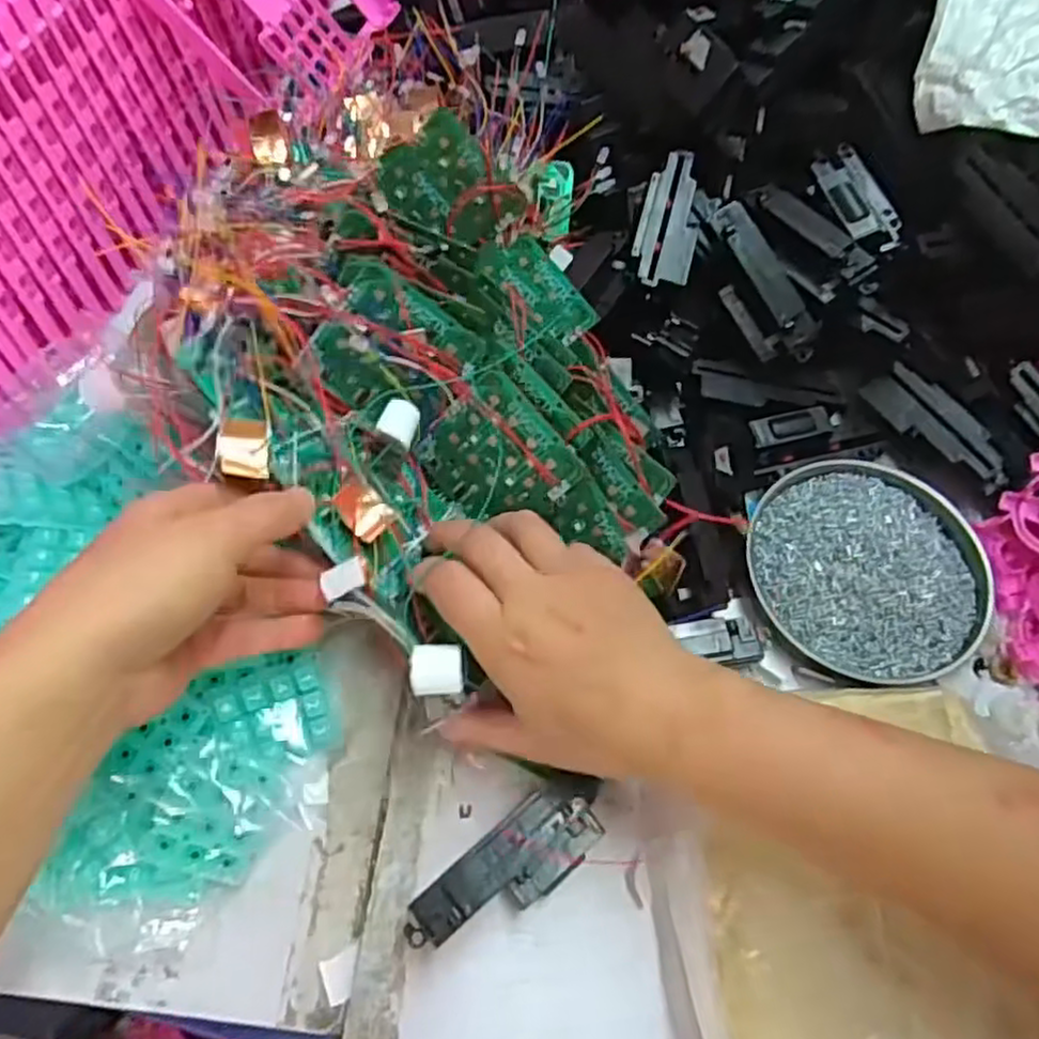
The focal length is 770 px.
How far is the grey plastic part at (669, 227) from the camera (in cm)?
47.6
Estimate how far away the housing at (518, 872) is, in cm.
36.5
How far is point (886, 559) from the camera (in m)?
0.426
